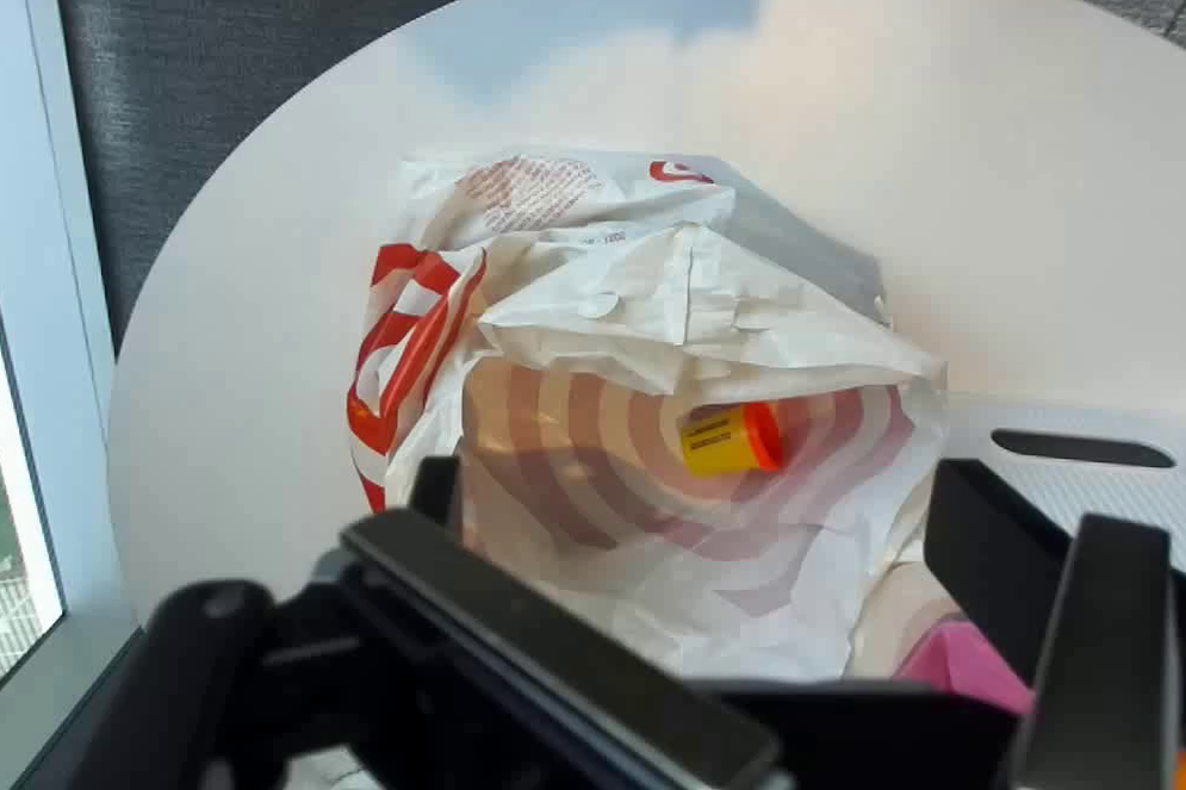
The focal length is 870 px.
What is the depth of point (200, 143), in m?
1.487
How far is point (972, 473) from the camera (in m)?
0.152
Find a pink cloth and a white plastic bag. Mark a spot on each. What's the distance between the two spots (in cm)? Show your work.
Pink cloth: at (956, 663), depth ≈ 45.5 cm
White plastic bag: at (596, 303), depth ≈ 47.9 cm
Gap in the image plane ≈ 26.5 cm
Depth gap = 47.9 − 45.5 = 2.4 cm
Distance = √(gap in the image plane² + depth gap²) = √(26.5² + 2.4²) = 26.6 cm
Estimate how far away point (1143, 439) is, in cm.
53.6
